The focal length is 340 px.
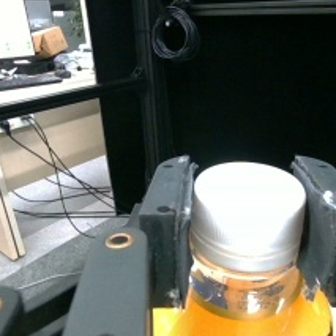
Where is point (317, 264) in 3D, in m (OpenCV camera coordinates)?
(0.035, 0.022, 0.076)

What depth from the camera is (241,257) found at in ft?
0.228

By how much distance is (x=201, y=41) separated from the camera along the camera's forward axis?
1.195m

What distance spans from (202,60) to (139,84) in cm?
25.3

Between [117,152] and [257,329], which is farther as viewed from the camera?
[117,152]

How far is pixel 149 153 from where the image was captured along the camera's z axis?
1.450m

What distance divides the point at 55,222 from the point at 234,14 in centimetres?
139.0

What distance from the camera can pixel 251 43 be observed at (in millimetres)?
1083

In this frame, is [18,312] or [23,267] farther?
[23,267]

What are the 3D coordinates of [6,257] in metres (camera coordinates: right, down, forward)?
(-0.728, 0.411, 1.687)

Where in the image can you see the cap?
(248, 205)

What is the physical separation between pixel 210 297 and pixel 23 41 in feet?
6.310

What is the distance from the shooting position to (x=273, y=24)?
1.018 meters

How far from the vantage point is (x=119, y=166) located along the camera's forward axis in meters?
1.473

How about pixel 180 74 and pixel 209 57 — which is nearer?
pixel 209 57

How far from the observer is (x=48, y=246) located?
5.646 feet

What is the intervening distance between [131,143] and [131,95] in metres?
0.198

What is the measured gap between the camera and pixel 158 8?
1.193 m
